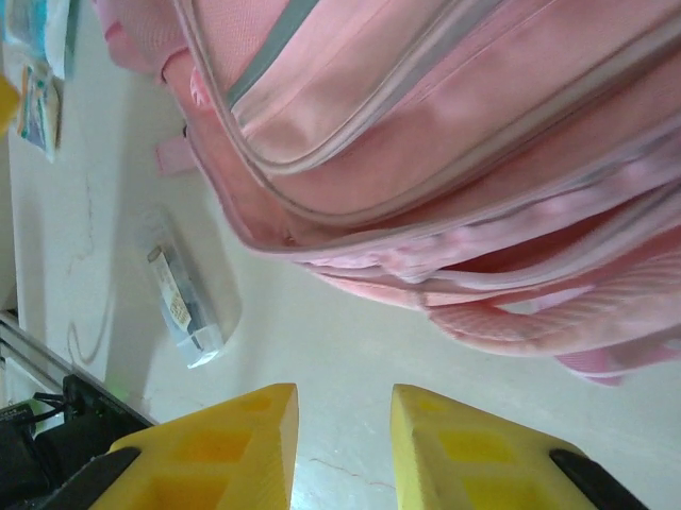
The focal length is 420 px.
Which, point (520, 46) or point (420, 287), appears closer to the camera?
point (520, 46)

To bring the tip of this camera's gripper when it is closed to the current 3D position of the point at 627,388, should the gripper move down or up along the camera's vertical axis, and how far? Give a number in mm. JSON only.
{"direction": "down", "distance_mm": 26}

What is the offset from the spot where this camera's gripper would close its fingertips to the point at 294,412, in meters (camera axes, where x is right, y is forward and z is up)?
(-0.011, -0.004, 0.000)

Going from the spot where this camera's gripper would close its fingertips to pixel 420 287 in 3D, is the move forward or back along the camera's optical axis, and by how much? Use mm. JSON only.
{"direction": "forward", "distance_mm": 73}

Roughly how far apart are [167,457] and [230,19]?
0.633 ft

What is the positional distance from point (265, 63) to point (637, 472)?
24.4 centimetres

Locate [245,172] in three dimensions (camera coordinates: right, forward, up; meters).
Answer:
(-0.053, 0.239, 0.047)

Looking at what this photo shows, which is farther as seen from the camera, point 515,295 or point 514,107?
point 515,295

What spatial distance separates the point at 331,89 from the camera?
154 mm

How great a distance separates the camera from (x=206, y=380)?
1.167 feet

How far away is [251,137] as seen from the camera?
0.187 m

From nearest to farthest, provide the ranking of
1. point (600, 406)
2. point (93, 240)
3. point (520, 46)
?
point (520, 46) < point (600, 406) < point (93, 240)

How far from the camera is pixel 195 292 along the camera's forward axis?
33.4 cm

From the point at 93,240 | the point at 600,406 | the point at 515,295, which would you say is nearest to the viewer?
the point at 515,295

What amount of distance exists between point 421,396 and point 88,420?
47.1cm

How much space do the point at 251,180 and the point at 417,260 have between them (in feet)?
0.413

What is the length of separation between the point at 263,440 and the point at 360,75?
0.124 metres

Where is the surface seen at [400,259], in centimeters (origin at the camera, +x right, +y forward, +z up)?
(2.3, 15.3, -0.2)

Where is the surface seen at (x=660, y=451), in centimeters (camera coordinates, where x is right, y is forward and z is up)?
(14.1, 18.2, -8.6)

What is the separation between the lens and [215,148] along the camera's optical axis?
25.0 cm

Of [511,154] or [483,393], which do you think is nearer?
[511,154]

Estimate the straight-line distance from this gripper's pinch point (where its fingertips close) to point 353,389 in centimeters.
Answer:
18.5

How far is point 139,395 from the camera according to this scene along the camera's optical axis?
42.1cm

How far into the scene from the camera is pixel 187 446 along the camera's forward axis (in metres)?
0.069

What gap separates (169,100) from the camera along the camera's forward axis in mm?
339

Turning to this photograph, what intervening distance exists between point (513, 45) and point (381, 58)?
0.041 metres

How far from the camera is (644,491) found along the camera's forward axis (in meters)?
0.187
